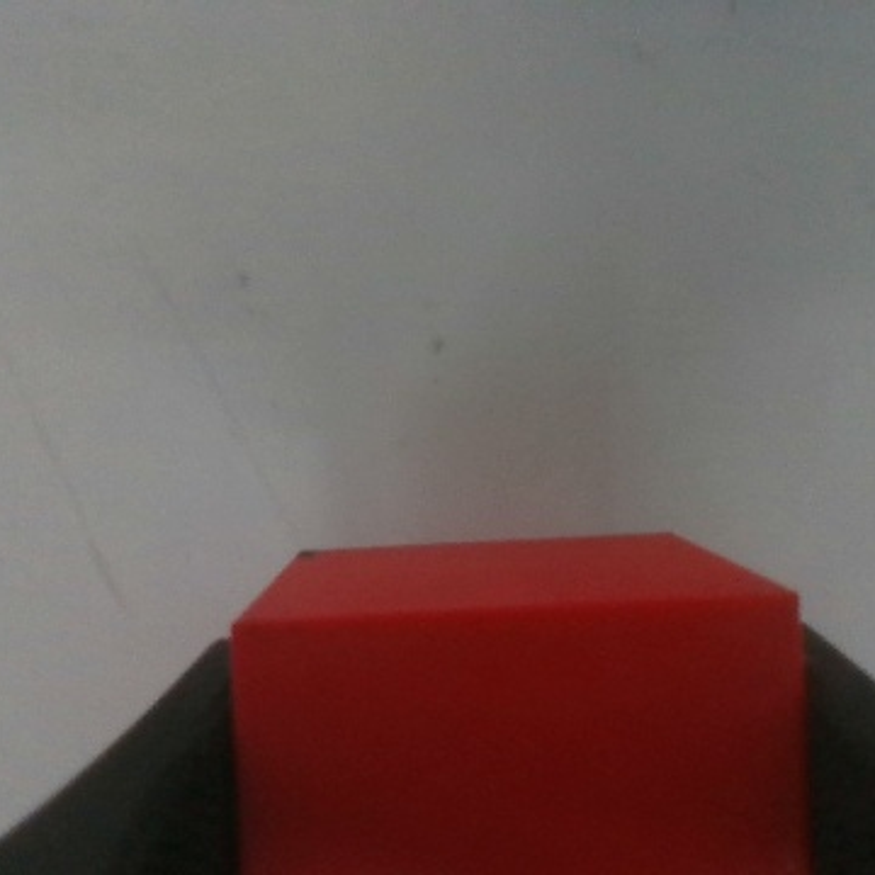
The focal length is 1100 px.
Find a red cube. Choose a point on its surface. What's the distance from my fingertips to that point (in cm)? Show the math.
Where the fingertips would meet: pixel (522, 707), depth ≈ 11.9 cm
Red cube: pixel (521, 701), depth ≈ 10.5 cm
Ahead = object depth - fingertip depth = 10.5 - 11.9 = -1.4 cm
Right of the fingertips ≈ -0.1 cm
Down from the fingertips ≈ -0.4 cm
Straight-line distance = √(ahead² + right² + down²) = √((-1.4)² + (-0.1)² + (-0.4)²) = 1.5 cm
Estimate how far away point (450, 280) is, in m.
0.162
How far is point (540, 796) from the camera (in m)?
0.104
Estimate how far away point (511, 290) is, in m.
0.164
